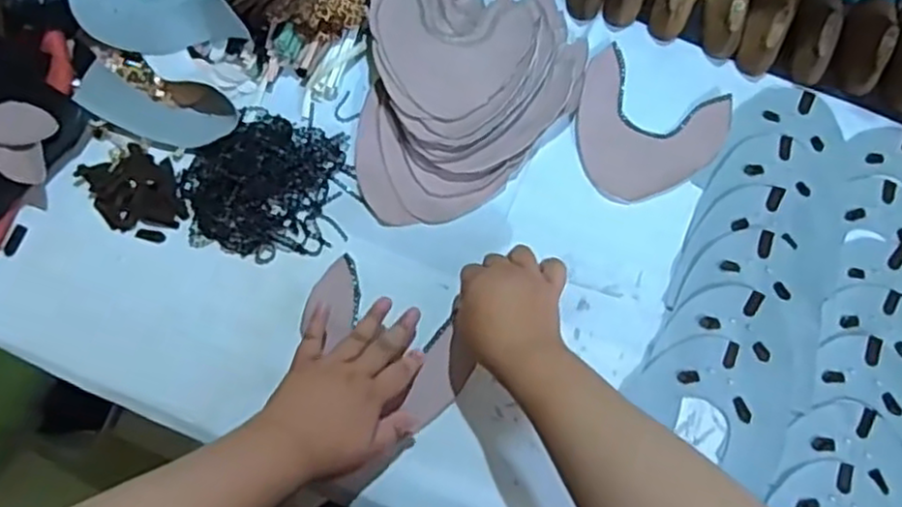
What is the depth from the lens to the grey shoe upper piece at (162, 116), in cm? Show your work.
Edge pixels: (79, 81), (230, 132)
Physical size parallel to the image plane ≈ 16.2 cm
Apparent size = √((230 - 79)² + (132 - 81)²) = 159 px
Focal length ≈ 700 px
Distance = focal length · physical size / apparent size = 700 · 16.2 / 159 = 71.3 cm
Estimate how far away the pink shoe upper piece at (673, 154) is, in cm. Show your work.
Edge pixels: (583, 78), (725, 141)
Physical size parallel to the image plane ≈ 16.8 cm
Apparent size = √((725 - 583)² + (141 - 78)²) = 155 px
Distance = focal length · physical size / apparent size = 700 · 16.8 / 155 = 75.9 cm
